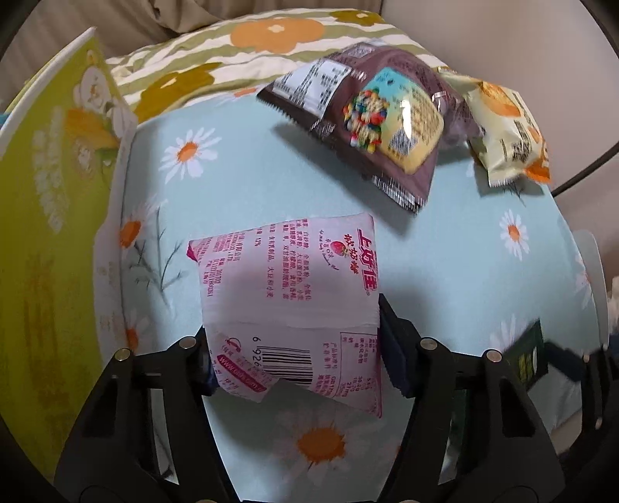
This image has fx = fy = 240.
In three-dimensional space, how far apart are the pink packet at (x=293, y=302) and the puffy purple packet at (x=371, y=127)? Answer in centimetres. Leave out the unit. 8.7
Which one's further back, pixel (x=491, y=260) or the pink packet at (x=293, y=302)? pixel (x=491, y=260)
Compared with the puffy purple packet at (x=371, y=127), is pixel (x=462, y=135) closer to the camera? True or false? false
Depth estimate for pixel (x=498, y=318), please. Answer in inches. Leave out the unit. 4.7
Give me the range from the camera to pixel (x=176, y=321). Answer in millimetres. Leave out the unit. 118
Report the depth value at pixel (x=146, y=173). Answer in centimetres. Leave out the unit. 15.8
